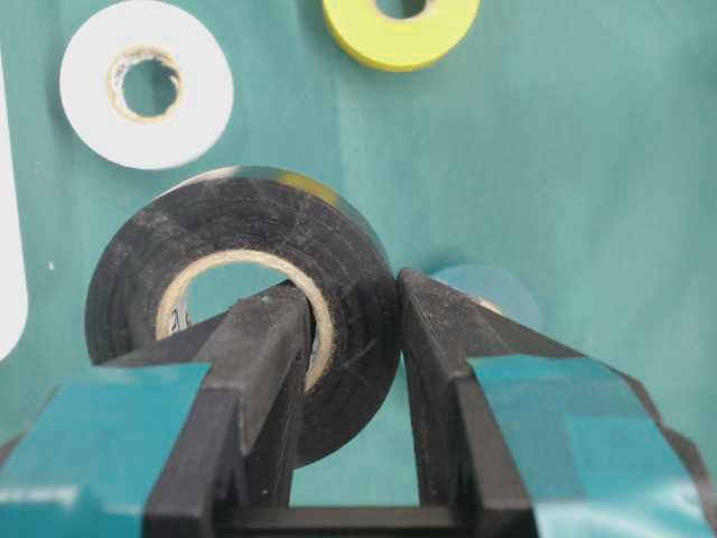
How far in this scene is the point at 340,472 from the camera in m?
0.365

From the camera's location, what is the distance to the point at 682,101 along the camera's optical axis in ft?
1.182

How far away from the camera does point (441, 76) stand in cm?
35.2

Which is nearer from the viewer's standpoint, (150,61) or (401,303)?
(401,303)

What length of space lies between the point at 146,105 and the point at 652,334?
11.03 inches

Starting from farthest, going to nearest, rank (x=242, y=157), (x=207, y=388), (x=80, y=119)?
(x=242, y=157) → (x=80, y=119) → (x=207, y=388)

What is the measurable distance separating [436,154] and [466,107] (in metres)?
0.028

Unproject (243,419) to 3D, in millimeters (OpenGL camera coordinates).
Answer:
(-13, -19, -87)

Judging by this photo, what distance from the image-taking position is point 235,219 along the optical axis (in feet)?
0.460

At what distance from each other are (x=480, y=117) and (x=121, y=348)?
0.831 ft

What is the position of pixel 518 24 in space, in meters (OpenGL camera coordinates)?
(0.084, 0.118, -0.352)

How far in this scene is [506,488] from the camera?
0.071 metres

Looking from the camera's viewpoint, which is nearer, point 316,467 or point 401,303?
point 401,303

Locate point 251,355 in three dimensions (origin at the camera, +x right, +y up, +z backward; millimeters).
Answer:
(-14, -13, -103)

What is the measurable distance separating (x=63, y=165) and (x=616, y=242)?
0.912 feet

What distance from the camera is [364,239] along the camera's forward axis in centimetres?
14.4

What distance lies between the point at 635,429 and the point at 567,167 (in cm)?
30.1

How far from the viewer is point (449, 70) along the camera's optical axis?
35.2 centimetres

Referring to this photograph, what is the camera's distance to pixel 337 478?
36.5 cm

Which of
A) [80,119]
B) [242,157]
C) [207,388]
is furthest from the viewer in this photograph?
[242,157]

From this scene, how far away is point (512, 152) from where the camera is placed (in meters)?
0.357

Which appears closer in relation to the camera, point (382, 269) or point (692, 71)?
point (382, 269)

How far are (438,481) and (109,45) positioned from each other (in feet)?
0.925
